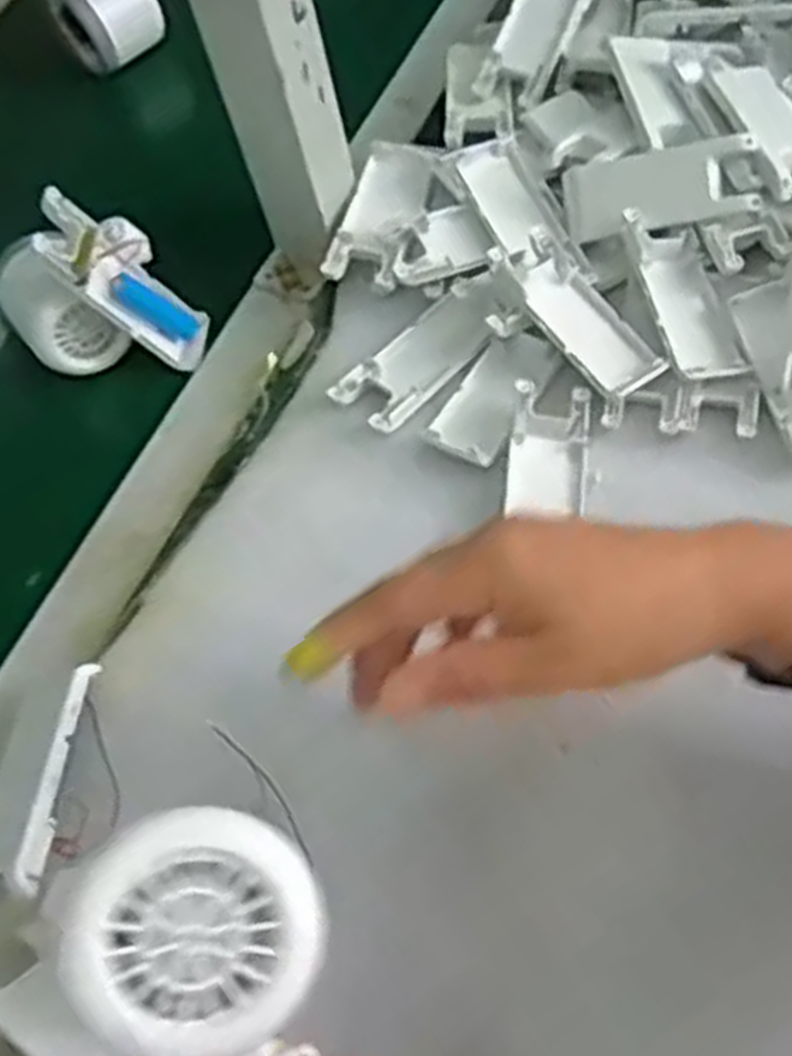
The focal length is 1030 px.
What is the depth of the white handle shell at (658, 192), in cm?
54.6
